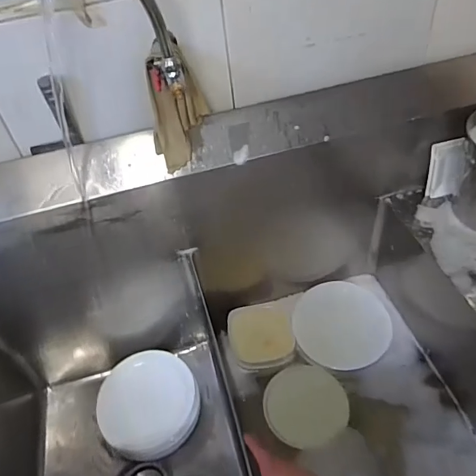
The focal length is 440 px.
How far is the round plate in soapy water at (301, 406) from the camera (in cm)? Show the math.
Edges: (262, 405), (349, 405)
True span ≈ 18.9 cm
Span in pixels = 349 - 262 = 87 px
Distance from the camera = focal length × true span / span in pixels = 440 × 18.9 / 87 = 95.6 cm
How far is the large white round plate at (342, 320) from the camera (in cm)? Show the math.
Edges: (292, 327), (392, 327)
True span ≈ 23.9 cm
Span in pixels = 392 - 292 = 100 px
Distance from the camera = focal length × true span / span in pixels = 440 × 23.9 / 100 = 105.2 cm
